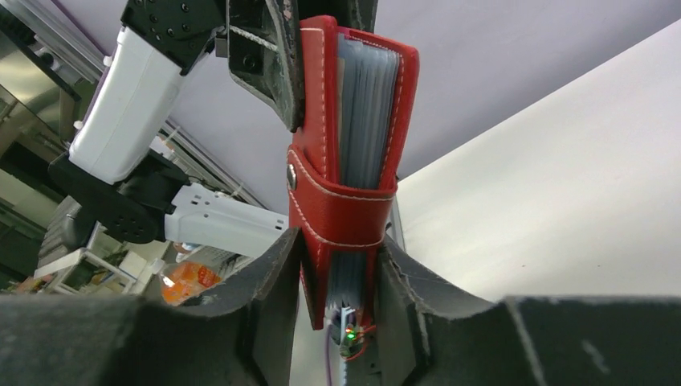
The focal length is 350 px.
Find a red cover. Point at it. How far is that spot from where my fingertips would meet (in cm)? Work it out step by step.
Where the fingertips would meet: pixel (335, 233), depth: about 15.0 cm
Red cover: pixel (339, 213), depth: about 11.2 cm
Forward = object depth - fingertip depth = 11.2 - 15.0 = -3.8 cm
Right of the fingertips: about 0.2 cm
Down from the fingertips: about -1.1 cm
Distance = sqrt(forward^2 + right^2 + down^2) = sqrt((-3.8)^2 + 0.2^2 + (-1.1)^2) = 4.0 cm
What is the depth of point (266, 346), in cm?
7.9
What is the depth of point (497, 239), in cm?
46.8
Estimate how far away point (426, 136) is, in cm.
69.5
